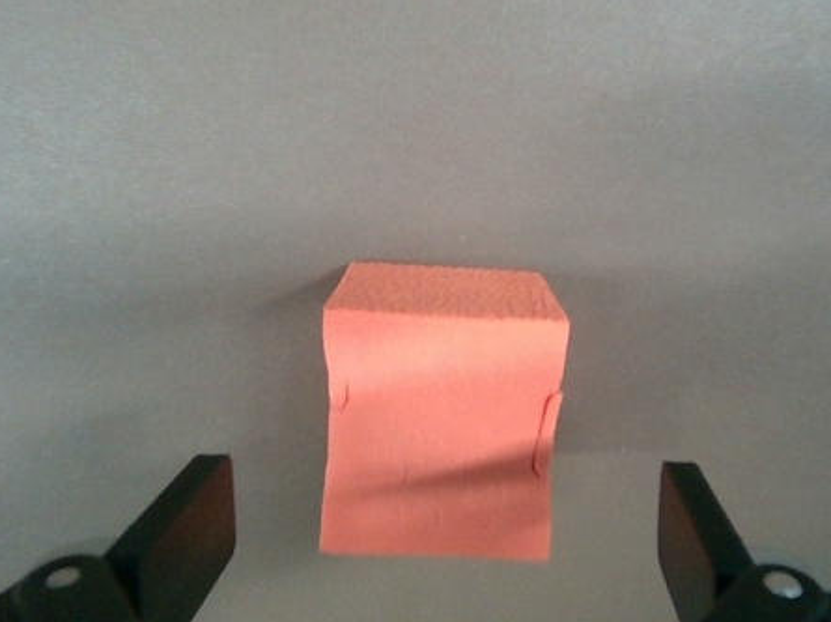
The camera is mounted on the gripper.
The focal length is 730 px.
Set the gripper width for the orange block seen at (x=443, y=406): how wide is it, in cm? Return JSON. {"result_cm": 5.4}
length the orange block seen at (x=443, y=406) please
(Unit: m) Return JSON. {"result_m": 0.079}
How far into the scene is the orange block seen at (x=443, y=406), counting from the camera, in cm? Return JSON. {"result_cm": 17.1}
